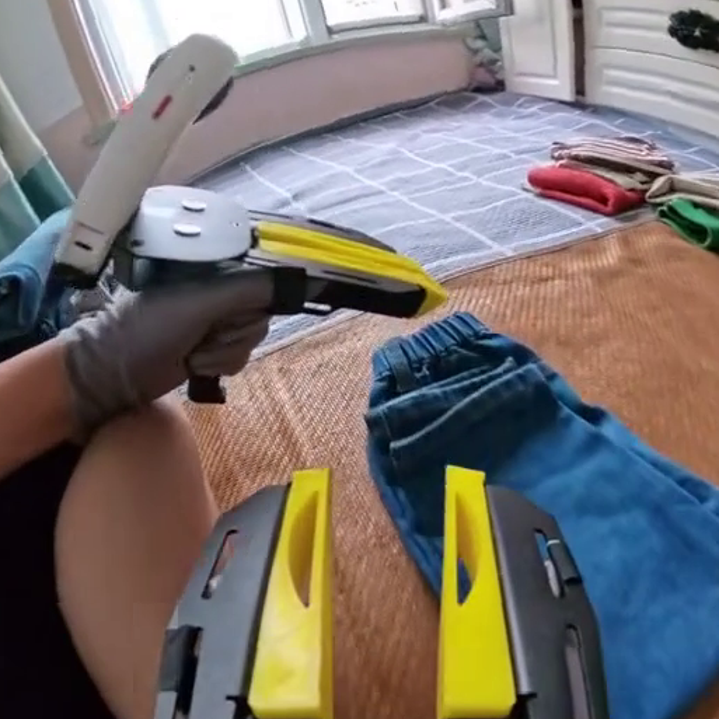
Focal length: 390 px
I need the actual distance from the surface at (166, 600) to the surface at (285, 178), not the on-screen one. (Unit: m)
1.260 meters.
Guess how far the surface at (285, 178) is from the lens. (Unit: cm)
122.2 centimeters.
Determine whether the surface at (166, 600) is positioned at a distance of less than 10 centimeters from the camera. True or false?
False.
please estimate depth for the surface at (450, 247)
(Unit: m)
0.619 meters.
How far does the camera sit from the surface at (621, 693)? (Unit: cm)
13.7 centimeters.
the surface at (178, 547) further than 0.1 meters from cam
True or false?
True.
